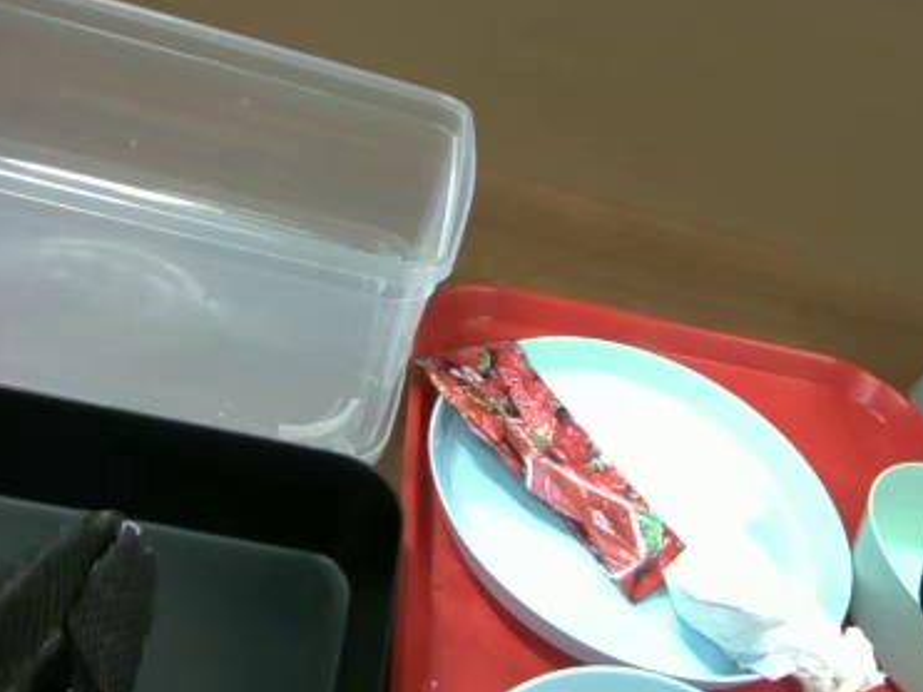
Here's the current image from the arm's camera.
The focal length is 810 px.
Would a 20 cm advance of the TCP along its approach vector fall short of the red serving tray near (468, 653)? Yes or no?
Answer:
no
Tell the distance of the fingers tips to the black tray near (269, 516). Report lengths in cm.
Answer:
21.7 cm
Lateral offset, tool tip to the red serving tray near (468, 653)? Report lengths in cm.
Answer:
2.3 cm left
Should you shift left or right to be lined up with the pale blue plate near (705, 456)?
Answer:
right
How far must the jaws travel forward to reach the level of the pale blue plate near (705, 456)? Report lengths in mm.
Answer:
244 mm
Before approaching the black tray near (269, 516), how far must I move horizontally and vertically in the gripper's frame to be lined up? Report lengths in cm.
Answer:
9.4 cm left; 13.1 cm down
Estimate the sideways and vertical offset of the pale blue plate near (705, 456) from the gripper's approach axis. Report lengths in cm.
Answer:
8.2 cm right; 18.4 cm down
